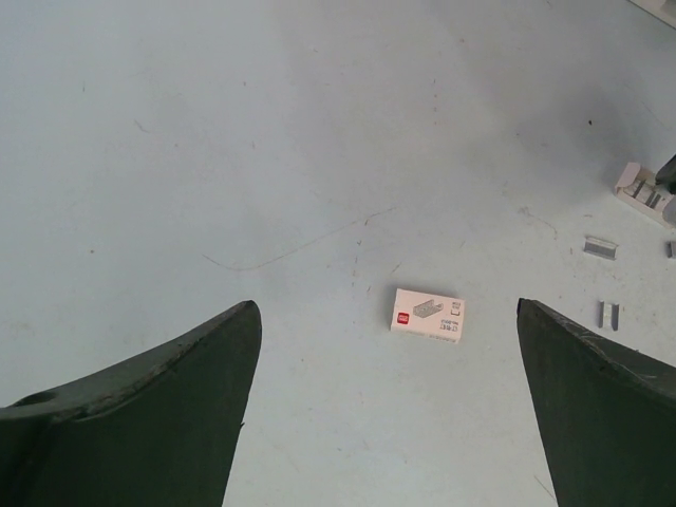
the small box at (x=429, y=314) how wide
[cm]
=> 3.2 cm
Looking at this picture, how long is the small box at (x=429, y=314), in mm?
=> 54 mm
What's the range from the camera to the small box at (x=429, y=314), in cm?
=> 35.2 cm
